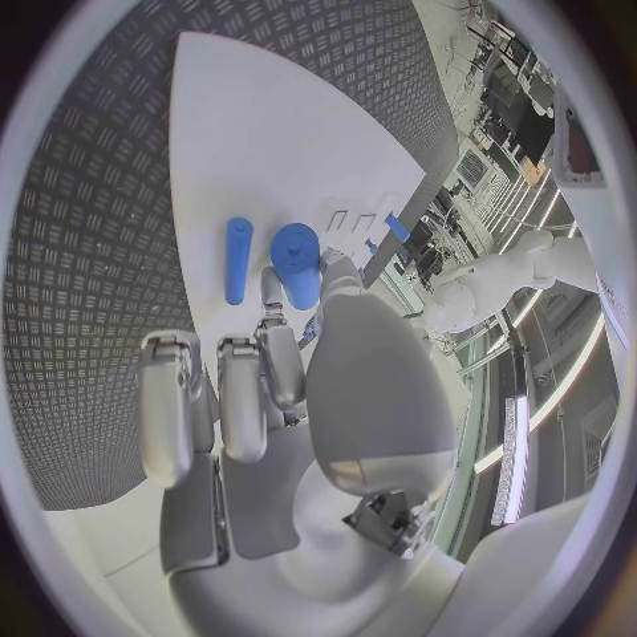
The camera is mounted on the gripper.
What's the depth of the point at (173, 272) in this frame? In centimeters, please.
Approx. 8.5 centimeters
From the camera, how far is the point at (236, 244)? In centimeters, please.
Approx. 8.9 centimeters
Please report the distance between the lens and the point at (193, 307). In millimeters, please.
Approx. 114 millimeters
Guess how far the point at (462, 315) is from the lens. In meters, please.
Approx. 0.289 meters
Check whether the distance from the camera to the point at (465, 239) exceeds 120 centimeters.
No
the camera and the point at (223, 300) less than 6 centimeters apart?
No
